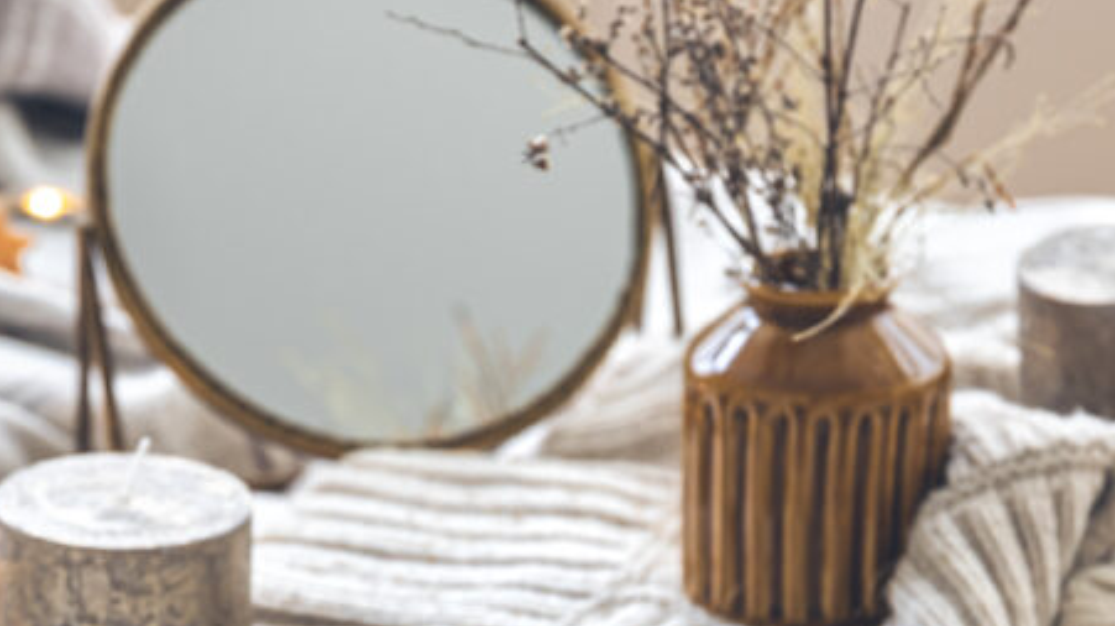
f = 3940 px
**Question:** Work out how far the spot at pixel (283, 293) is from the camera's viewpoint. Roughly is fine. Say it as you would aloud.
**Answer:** One thousand one hundred twenty-one millimetres

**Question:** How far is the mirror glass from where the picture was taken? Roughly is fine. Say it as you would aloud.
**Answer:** One thousand one hundred sixteen millimetres

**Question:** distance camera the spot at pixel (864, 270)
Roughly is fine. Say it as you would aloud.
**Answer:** Nine hundred seventy-nine millimetres

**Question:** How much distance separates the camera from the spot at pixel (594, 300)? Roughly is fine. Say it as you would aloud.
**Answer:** One thousand one hundred sixteen millimetres

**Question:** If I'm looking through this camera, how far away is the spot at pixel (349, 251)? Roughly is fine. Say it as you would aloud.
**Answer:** One thousand one hundred eighteen millimetres

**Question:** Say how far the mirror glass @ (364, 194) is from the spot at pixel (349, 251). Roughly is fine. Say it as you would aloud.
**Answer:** Seventeen millimetres

